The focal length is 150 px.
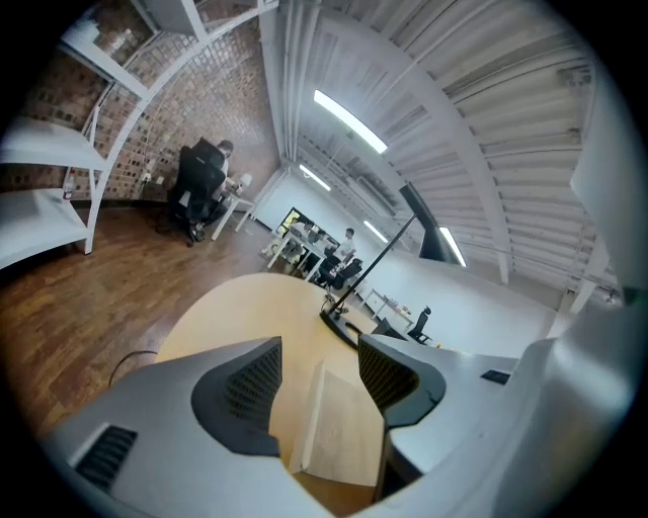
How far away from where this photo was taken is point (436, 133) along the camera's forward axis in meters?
1.443

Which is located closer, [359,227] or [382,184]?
[382,184]

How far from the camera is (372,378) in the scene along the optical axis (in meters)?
0.086

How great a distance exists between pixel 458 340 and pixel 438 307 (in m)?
0.968

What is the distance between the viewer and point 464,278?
3.020 metres

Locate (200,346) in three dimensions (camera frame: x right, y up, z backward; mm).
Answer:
(-145, -106, -135)

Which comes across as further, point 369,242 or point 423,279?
point 369,242

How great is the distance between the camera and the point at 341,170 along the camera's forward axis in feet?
12.525

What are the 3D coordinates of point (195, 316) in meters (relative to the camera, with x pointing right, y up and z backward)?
(-0.174, -0.081, -0.163)

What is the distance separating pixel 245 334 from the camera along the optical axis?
0.204 m

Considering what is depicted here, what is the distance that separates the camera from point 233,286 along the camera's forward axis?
0.926 ft

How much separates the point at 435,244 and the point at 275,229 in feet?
17.629

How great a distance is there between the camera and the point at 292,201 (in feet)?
17.025

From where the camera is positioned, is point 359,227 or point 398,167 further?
point 359,227

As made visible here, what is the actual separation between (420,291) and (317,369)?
15.141 ft

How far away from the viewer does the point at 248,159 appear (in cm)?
301.0

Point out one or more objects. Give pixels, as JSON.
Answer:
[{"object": "lid", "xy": [339, 434]}]

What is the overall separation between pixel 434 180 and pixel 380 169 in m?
1.049
